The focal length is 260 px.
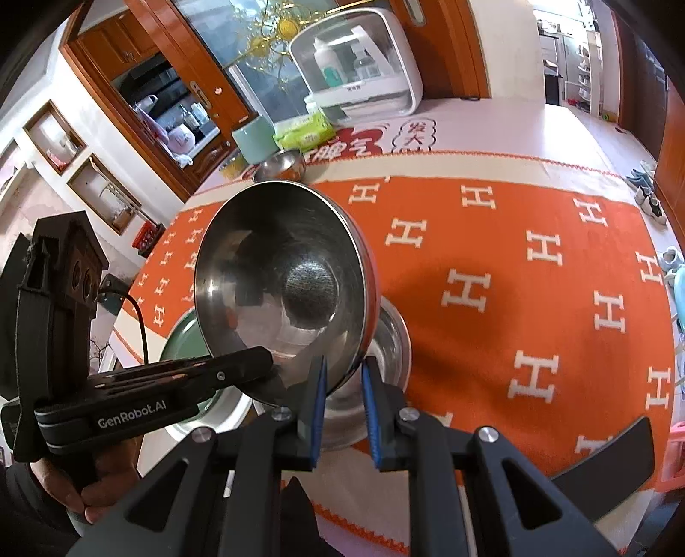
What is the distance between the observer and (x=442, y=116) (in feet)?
1.475

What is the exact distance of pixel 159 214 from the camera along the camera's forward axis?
1.517 m

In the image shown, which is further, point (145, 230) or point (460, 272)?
point (145, 230)

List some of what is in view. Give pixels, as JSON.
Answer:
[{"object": "small steel bowl", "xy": [281, 167]}, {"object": "white storage box", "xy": [355, 64]}]

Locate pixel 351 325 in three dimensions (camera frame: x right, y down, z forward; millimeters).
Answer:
(5, 17, 148)

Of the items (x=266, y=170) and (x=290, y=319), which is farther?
(x=266, y=170)

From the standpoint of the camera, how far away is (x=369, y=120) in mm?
540

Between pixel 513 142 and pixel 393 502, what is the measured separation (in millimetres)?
545

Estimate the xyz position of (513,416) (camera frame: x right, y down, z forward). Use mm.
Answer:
(144, 103, 170)

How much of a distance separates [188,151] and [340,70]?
1392 mm

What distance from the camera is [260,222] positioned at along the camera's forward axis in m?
0.158

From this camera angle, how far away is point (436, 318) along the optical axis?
0.246 meters

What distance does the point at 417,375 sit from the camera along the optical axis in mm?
225

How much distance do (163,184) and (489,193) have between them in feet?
5.757

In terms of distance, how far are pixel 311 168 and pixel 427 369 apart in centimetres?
45.6

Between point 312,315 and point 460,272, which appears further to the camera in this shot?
point 460,272

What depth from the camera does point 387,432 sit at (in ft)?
0.238

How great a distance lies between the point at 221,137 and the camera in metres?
1.474
